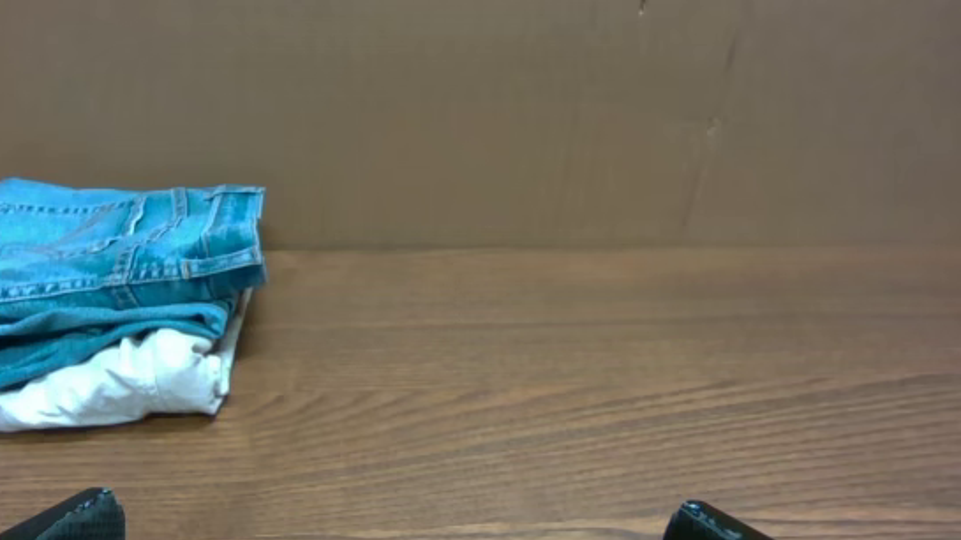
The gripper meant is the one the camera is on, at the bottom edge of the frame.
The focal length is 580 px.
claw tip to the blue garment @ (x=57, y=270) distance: 37.7 cm
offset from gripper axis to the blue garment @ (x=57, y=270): left 23.2 cm / down 6.8 cm
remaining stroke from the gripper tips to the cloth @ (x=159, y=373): 22.9 cm
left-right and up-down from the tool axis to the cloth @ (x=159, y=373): left 14.7 cm / down 11.1 cm
